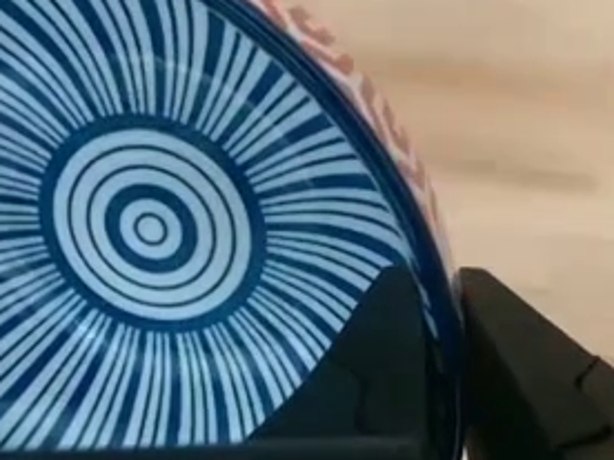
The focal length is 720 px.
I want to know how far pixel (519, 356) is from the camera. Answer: Somewhere near 75 millimetres.
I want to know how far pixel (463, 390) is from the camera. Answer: Somewhere near 94 millimetres.
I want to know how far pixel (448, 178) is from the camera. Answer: Somewhere near 211 millimetres.
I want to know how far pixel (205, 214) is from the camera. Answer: Somewhere near 137 millimetres.
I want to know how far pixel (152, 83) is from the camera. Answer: Somewhere near 127 millimetres.
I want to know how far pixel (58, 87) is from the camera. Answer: Somewhere near 131 millimetres.
